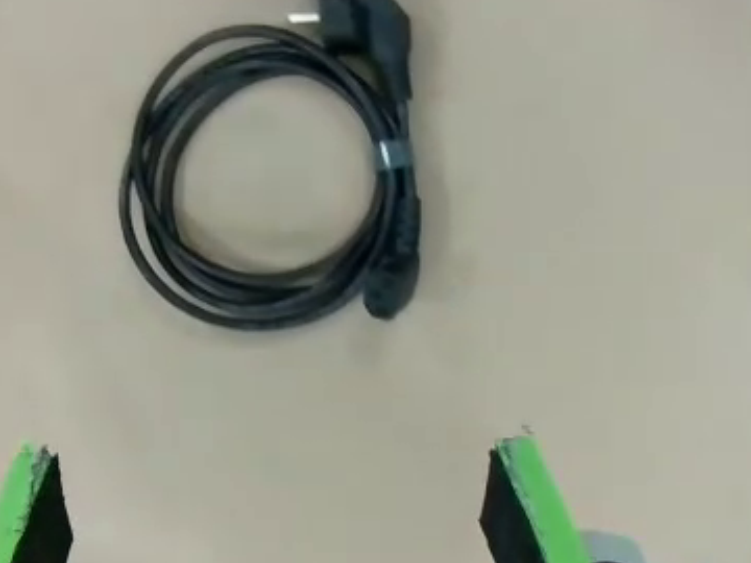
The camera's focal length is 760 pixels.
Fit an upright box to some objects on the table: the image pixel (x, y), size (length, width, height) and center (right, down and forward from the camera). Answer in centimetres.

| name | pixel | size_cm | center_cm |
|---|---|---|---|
| coiled black power cable | [380, 263] | [16.5, 15.6, 2.2] | [-5.7, -5.3, 37.3] |

